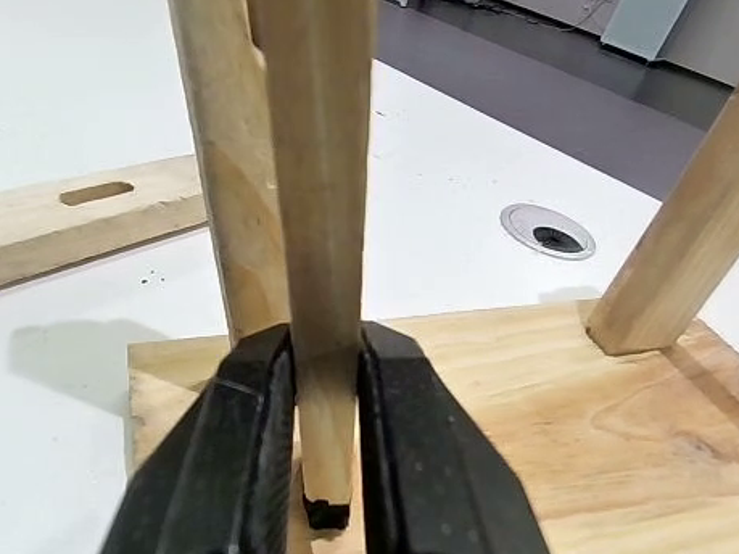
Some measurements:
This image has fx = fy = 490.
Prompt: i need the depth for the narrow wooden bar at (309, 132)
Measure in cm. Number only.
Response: 6.8

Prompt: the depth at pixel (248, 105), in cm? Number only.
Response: 9.2

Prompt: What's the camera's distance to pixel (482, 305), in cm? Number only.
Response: 24.1

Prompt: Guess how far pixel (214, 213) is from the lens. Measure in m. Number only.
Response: 0.102

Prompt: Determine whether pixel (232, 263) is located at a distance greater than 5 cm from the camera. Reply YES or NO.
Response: YES

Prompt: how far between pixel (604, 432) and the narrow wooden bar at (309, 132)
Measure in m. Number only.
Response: 0.150

